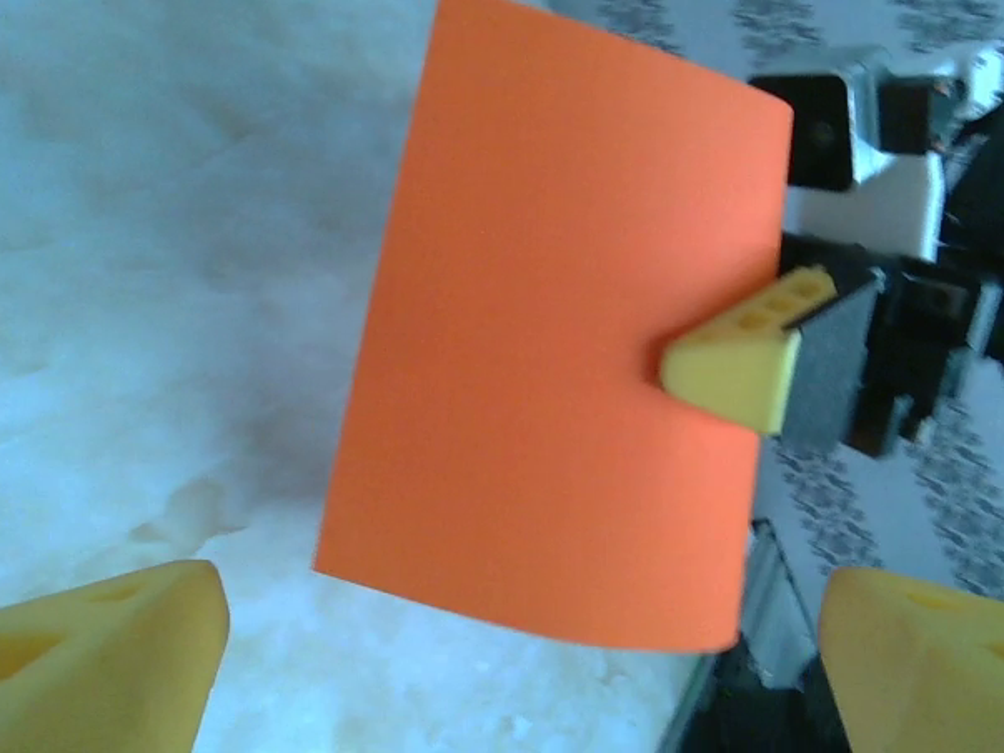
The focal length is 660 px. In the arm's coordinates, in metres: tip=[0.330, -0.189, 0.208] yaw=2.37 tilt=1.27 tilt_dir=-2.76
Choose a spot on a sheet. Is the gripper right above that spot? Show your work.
Sheet: at (563, 388)
Where the gripper would land: (6, 700)
Offset right in the image ≈ 0.062 m
Offset up in the image ≈ 0.078 m
Image right, in the arm's axes = (cos(yaw), sin(yaw)) = (cos(2.37), sin(2.37)) = (-0.717, 0.697)
Image up, in the arm's axes = (-sin(yaw), cos(yaw)) = (-0.697, -0.717)
Move = offset right × image right + offset up × image up = 0.062 × (-0.717, 0.697) + 0.078 × (-0.697, -0.717) = (-0.099, -0.013) m
Target = tip + move = (0.330, -0.189) + (-0.099, -0.013) = (0.231, -0.202) m
Length of the move = √((-0.099)² + (-0.013)²) = 0.100 m
Lined up (within 0.02 m)? 0.100 ≥ 0.02, so no
